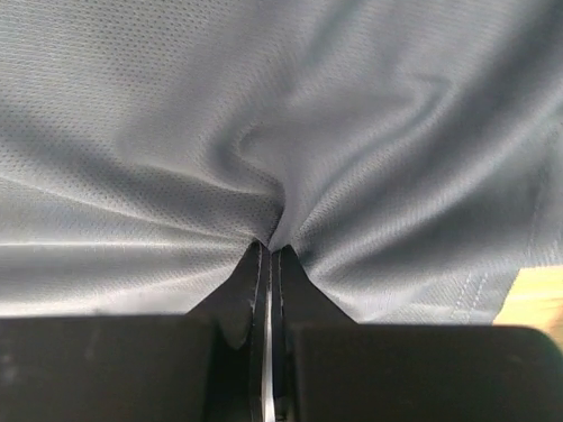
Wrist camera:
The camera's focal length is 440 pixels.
the depth at the point at (487, 19)? Round it. Tell me briefly.
Roughly 11cm from the viewpoint.

the depth at the point at (11, 137)? Round it. Tell me briefly.
Roughly 13cm from the viewpoint.

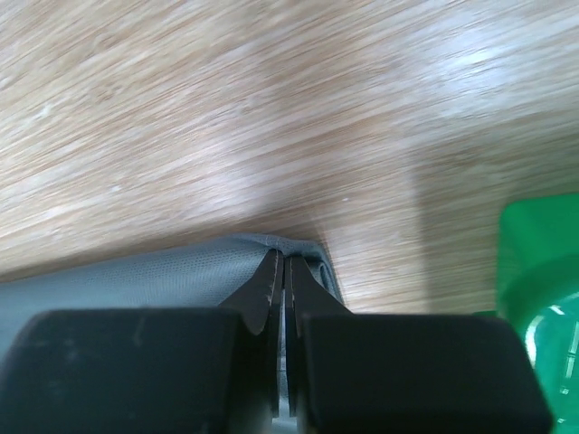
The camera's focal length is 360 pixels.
the depth at the point at (532, 272)? Round it. Tell me briefly.
Roughly 9cm from the viewpoint.

the depth at the point at (309, 250)? Round it. Tell me briefly.
Roughly 16cm from the viewpoint.

